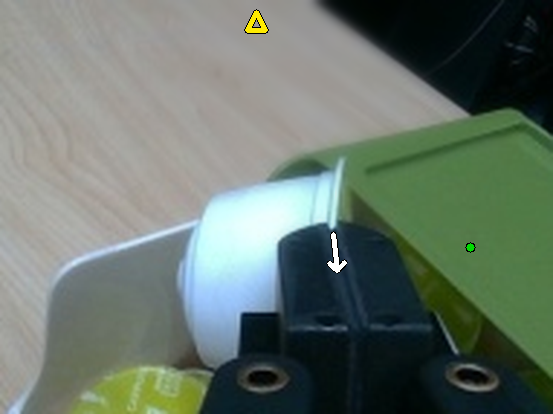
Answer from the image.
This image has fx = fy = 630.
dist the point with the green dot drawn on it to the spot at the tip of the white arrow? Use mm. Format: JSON {"estimate_mm": 103}
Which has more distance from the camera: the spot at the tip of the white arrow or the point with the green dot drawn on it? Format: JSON {"estimate": "point with the green dot drawn on it"}
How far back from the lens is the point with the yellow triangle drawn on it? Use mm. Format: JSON {"estimate_mm": 590}
